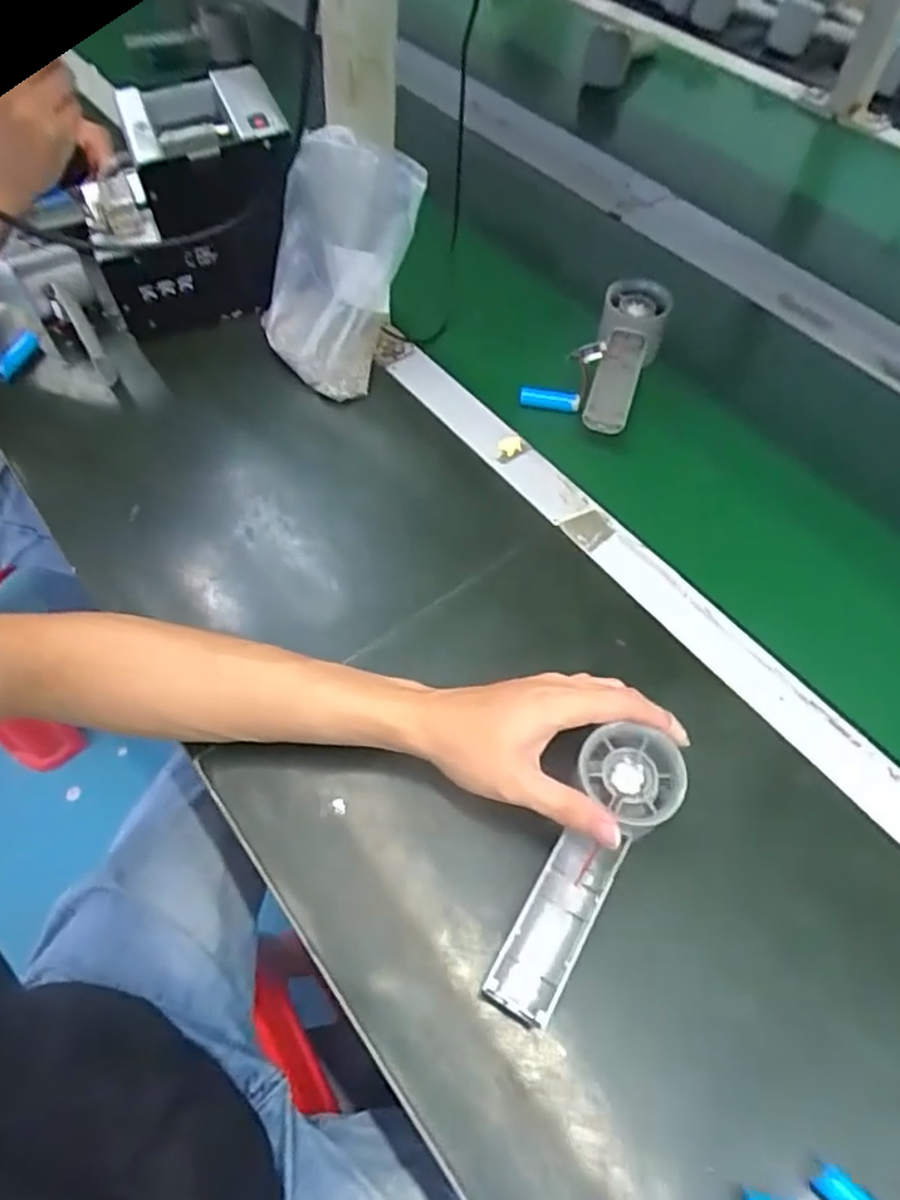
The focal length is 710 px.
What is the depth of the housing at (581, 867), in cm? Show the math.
Edge pixels: (652, 728), (528, 1026)
Real size: about 17.2 cm
Size in pixels = sqrt((652 - 528)^2 + (1026 - 728)^2) = 323 px
Distance from the camera = focal length * real size / size in pixels = 710 * 17.2 / 323 = 37.8 cm
